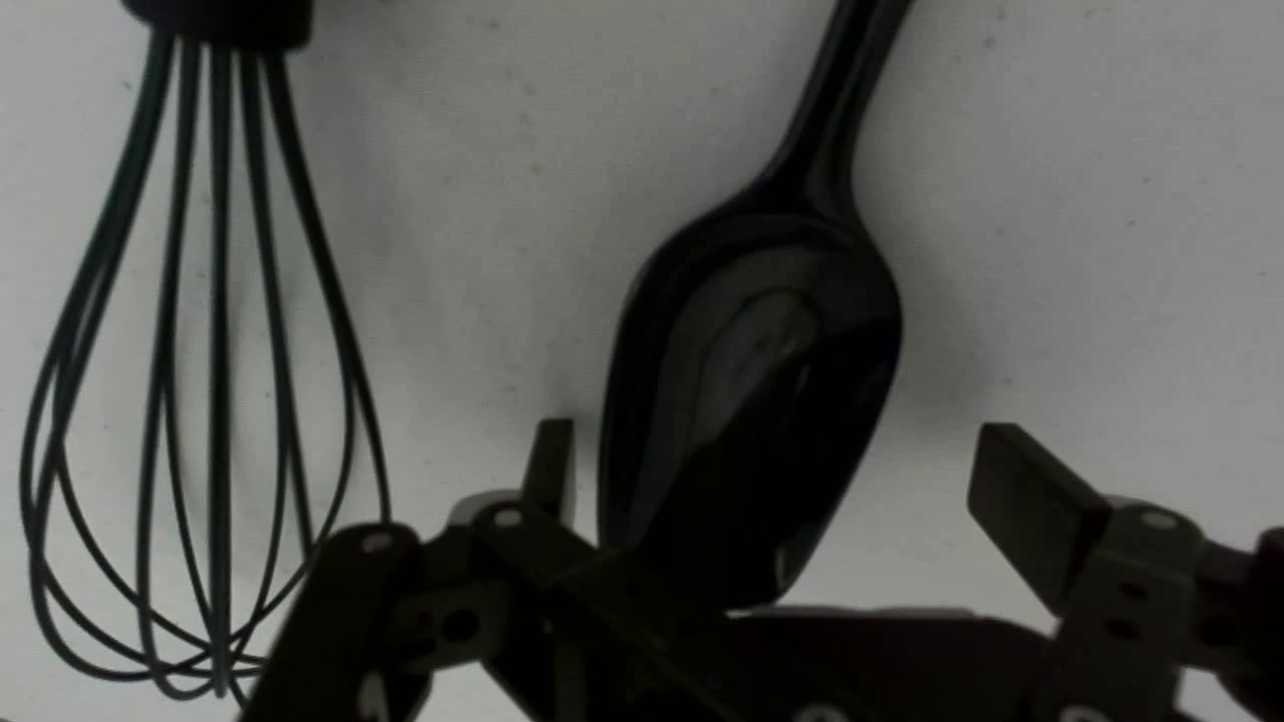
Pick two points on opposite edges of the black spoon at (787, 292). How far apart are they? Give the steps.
Physical size: about 4.5 cm
Edges: (665, 245), (900, 336)
Apparent size = sqrt((900 - 665)^2 + (336 - 245)^2) = 252 px
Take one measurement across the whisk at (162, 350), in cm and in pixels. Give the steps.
Physical size: about 6.0 cm
Edges: (47, 350), (359, 350)
Apparent size = 359 - 47 = 312 px
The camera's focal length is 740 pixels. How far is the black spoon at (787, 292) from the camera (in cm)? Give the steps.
Depth = focal length * physical size / apparent size = 740 * 4.5 / 252 = 13.2 cm
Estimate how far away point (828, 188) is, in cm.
12.5
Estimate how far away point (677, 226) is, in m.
0.134
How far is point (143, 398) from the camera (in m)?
0.154
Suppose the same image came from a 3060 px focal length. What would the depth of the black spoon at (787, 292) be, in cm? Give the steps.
Depth = focal length * physical size / apparent size = 3060 * 4.5 / 252 = 54.6 cm
